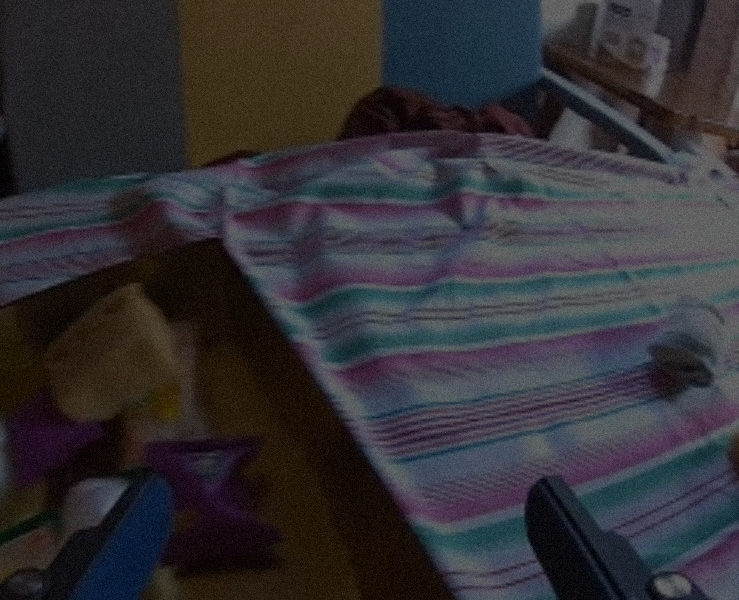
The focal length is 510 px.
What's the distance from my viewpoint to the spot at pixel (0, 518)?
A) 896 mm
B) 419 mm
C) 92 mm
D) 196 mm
D) 196 mm

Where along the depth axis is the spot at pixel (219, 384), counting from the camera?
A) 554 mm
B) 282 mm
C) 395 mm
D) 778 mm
B) 282 mm

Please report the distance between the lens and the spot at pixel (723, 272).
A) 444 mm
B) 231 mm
A) 444 mm

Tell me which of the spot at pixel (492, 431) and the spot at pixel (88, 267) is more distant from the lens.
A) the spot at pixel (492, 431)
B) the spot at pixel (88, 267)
B) the spot at pixel (88, 267)

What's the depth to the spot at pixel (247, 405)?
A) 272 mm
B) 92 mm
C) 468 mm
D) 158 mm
A) 272 mm

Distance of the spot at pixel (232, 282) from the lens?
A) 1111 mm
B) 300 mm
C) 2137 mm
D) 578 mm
B) 300 mm

